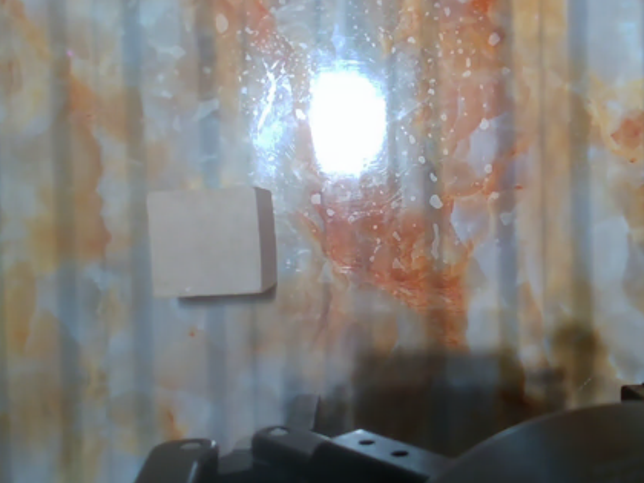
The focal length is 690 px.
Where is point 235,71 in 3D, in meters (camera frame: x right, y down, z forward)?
(-0.053, -0.105, 0.427)

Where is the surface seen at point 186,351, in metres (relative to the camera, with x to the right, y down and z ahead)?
(-0.084, 0.068, 0.433)

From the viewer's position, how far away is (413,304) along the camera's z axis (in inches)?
16.77

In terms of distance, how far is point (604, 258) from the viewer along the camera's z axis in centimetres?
42.1

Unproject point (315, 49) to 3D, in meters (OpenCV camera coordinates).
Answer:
(-0.004, -0.118, 0.425)

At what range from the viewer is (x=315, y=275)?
42.9 centimetres

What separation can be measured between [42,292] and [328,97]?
214mm

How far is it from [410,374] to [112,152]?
0.750 ft

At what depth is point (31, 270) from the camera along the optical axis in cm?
43.6

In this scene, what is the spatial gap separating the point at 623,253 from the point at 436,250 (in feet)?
0.376

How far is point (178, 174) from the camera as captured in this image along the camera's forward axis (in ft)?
1.413

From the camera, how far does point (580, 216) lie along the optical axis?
420 mm

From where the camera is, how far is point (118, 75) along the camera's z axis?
1.412 feet

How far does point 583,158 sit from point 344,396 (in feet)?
0.679

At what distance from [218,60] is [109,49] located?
2.63 inches

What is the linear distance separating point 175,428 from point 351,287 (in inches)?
5.48

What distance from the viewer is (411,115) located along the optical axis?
42.3 cm

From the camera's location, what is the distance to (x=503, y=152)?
42.1cm
